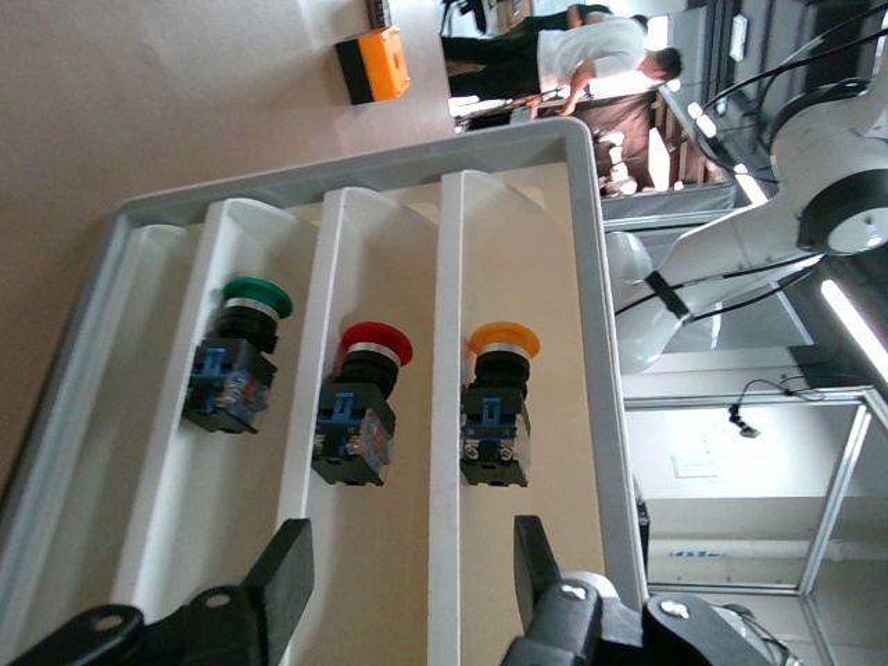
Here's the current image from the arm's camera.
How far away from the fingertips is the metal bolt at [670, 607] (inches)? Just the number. 3.2
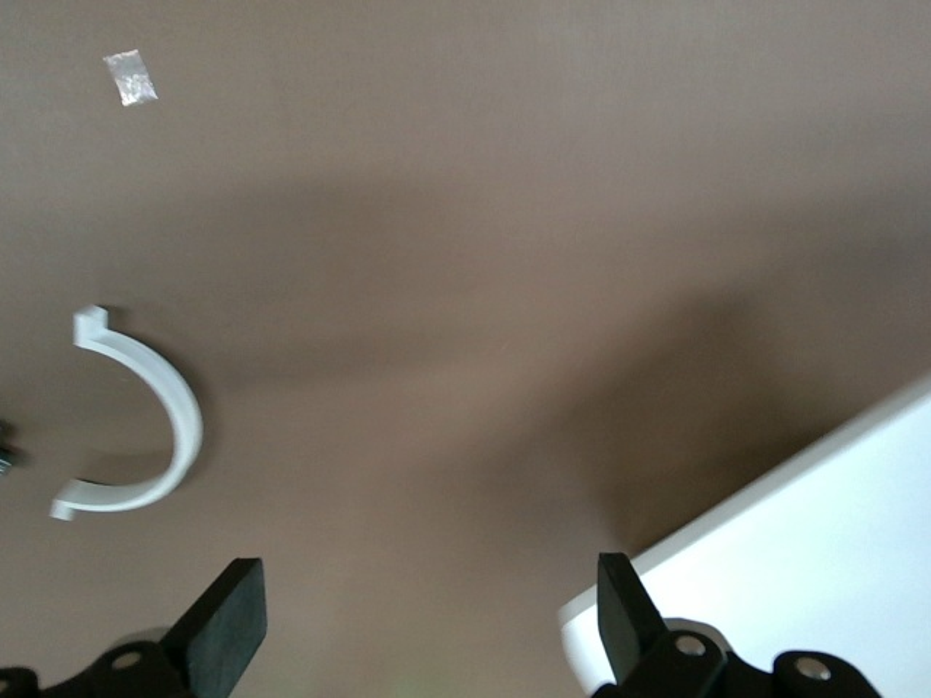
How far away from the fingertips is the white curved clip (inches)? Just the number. 15.2
